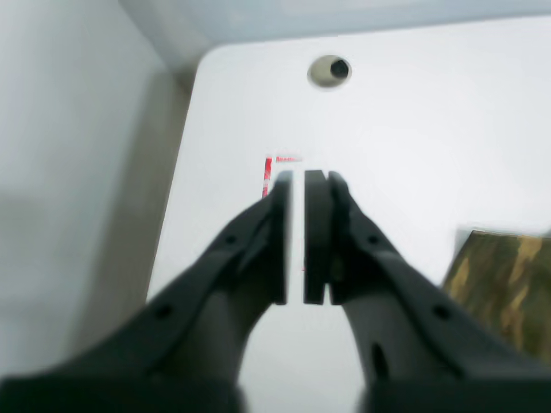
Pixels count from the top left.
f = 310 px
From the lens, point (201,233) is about 43.5 cm away.
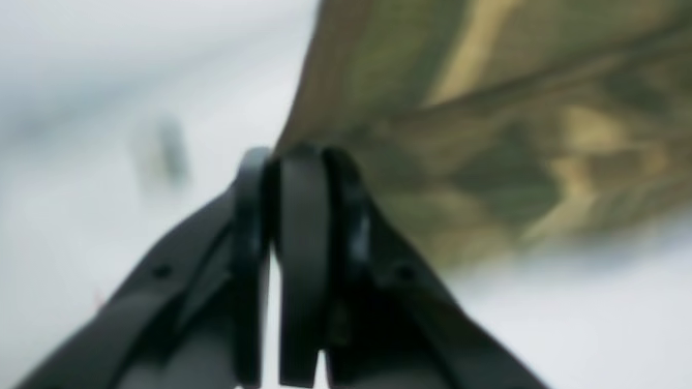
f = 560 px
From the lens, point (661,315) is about 37.4 cm away.
